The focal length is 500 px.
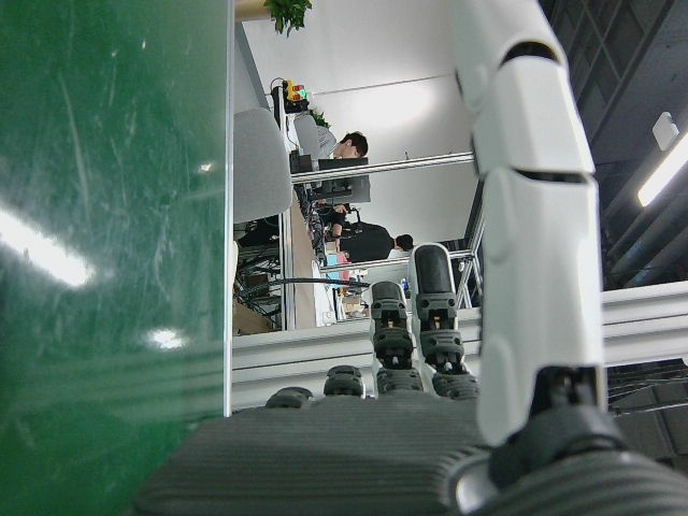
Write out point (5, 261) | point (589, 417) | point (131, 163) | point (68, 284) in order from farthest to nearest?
point (131, 163)
point (68, 284)
point (5, 261)
point (589, 417)

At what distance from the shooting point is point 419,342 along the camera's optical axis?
9.13 inches

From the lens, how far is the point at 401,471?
80mm

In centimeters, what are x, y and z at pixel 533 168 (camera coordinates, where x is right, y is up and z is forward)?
(2.6, 1.3, 7.0)

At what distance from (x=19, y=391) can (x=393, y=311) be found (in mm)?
159

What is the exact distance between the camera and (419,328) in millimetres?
241

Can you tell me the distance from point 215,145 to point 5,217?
0.751ft

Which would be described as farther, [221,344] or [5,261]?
[221,344]

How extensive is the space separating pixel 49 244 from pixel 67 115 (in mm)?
44

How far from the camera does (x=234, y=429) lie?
3.79 inches

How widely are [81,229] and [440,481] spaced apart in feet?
0.44

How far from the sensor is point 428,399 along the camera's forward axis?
10.1 cm

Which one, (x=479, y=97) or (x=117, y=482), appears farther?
(x=117, y=482)

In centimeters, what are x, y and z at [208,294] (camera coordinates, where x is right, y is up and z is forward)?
(-7.8, -1.8, 28.4)

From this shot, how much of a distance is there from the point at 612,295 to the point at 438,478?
1.356ft

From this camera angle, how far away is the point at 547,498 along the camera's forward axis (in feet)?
0.20

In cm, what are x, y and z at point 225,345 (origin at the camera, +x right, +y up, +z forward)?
(-7.3, -5.1, 30.5)

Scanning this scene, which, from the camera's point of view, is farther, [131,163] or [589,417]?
[131,163]

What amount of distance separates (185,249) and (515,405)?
8.45 inches

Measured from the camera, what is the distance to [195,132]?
296 mm

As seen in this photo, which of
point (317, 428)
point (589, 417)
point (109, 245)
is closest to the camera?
point (589, 417)

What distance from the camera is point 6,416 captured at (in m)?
0.12

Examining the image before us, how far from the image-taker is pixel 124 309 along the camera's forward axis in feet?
0.60
